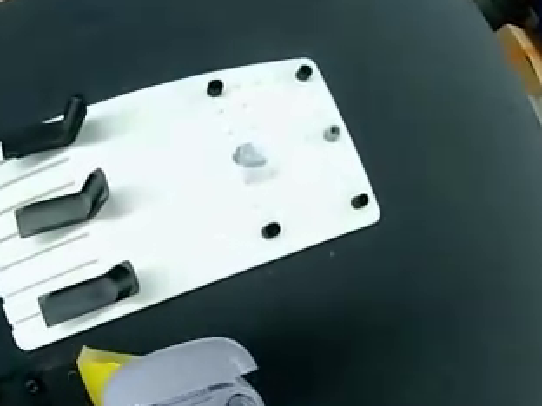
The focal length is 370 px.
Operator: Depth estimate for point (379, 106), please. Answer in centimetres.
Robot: 33.9
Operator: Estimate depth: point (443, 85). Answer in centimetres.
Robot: 38.1
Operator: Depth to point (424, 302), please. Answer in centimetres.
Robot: 30.4
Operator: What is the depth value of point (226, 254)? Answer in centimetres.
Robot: 25.5
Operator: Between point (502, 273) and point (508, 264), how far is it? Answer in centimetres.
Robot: 1.5
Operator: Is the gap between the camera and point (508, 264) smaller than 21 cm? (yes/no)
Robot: no
